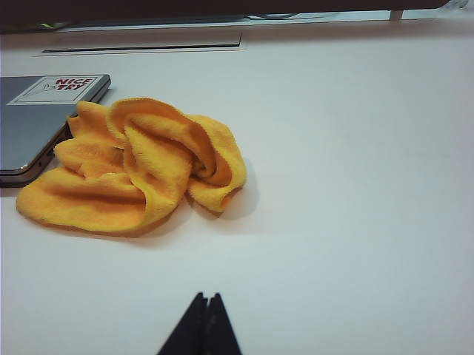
<question>How big is the gap between the gripper tips and the rag at (137, 167), in centimeters? A rough figure will do. Answer in a sentence.</question>
<answer>The distance from the fingertips to the rag at (137, 167) is 22 cm.</answer>
<question>How far left or right should I steer the arm to line up with the white sticker at (63, 86), in centimeters? A rough figure will do. Answer in a sentence.</question>
<answer>The sideways correction needed to align the end effector with the white sticker at (63, 86) is 23 cm left.</answer>
<question>How far must you still advance to be level with the white sticker at (63, 86), in centimeters? A rough figure will do. Answer in a sentence.</question>
<answer>Counting only the direction the gripper points, the white sticker at (63, 86) is ahead of the jaw tips by 38 cm.</answer>
